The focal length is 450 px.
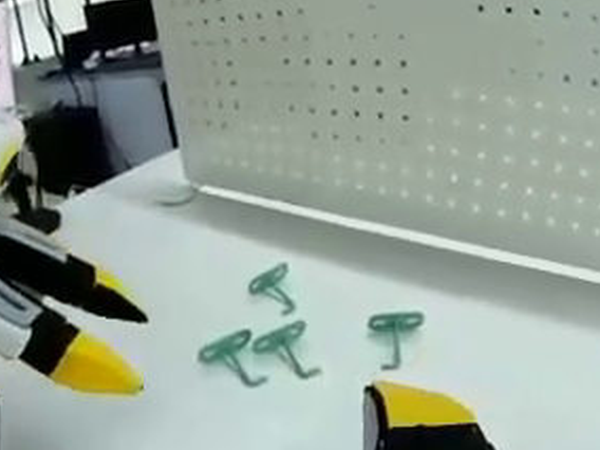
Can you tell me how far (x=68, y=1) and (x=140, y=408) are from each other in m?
5.647

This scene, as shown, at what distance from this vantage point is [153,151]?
231.9 centimetres

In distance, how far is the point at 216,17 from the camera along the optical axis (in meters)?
0.462

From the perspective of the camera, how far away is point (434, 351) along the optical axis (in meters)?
0.324

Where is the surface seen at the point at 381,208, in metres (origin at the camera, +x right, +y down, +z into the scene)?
(0.087, -0.017, 0.471)

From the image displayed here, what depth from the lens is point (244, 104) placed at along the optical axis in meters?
0.503

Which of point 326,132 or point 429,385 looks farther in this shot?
point 326,132

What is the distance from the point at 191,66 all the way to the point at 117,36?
246.1 centimetres

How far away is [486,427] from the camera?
0.255 metres

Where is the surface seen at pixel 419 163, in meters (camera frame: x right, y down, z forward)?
(0.119, -0.056, 0.425)

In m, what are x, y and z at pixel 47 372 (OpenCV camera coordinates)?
(-0.120, 0.078, 0.188)

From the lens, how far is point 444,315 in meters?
0.359

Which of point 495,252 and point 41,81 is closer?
point 495,252

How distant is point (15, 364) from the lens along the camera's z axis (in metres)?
0.310

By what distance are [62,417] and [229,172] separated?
374 millimetres

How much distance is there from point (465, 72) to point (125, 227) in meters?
0.427

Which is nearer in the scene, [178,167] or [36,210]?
[36,210]

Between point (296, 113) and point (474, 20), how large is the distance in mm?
216

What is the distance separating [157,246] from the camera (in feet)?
1.596

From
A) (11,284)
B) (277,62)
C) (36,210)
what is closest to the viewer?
(11,284)

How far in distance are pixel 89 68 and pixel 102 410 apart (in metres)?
2.624

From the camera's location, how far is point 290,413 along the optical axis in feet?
0.927

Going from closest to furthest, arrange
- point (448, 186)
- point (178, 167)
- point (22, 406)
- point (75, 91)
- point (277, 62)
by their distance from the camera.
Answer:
point (22, 406) → point (448, 186) → point (277, 62) → point (178, 167) → point (75, 91)
